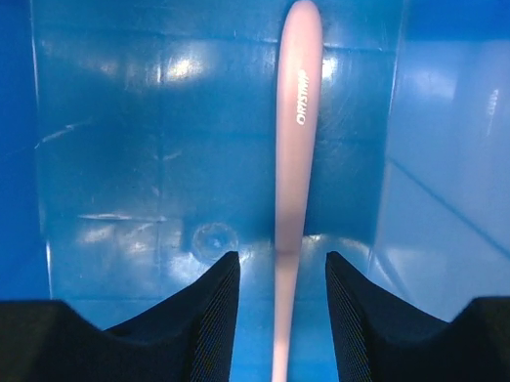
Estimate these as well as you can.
Prompt: Quick one: fingertip distance to the pink toothbrush? Reply in plain English.
Response: Close to 61 mm.

